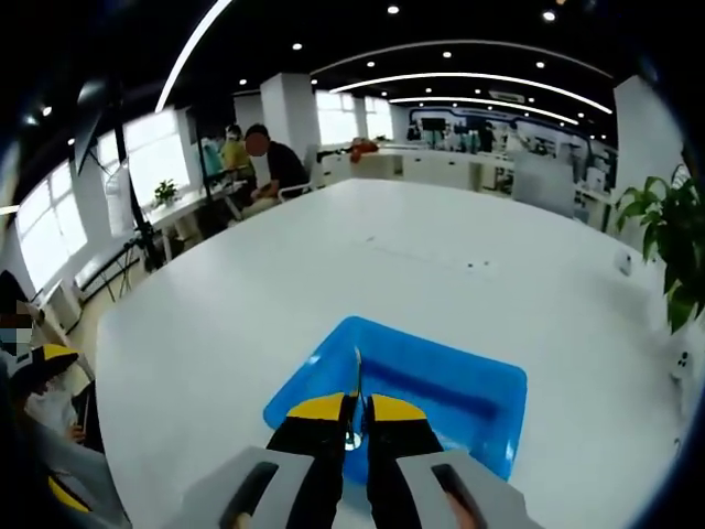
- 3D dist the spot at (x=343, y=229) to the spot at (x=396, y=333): 37.3 centimeters
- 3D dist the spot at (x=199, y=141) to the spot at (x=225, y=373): 168.8 centimeters
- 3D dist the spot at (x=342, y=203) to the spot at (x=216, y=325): 54.1 centimeters
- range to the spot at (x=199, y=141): 113.1 centimeters
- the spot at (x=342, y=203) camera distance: 70.6 centimeters
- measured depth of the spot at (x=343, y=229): 52.1 centimeters
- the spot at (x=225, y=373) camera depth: 22.4 centimeters
